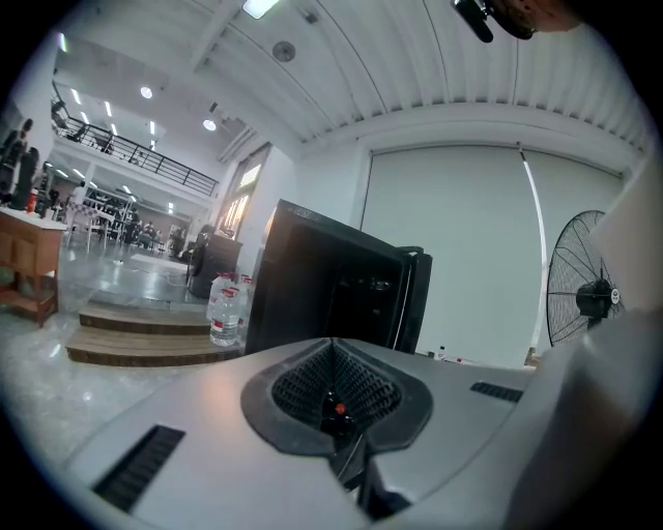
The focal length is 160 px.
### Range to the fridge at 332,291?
about 0.668 m

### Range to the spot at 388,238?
about 1.541 m

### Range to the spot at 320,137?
about 2.081 m

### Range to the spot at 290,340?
about 0.576 m

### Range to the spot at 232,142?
about 4.187 m

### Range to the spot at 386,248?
about 0.395 m

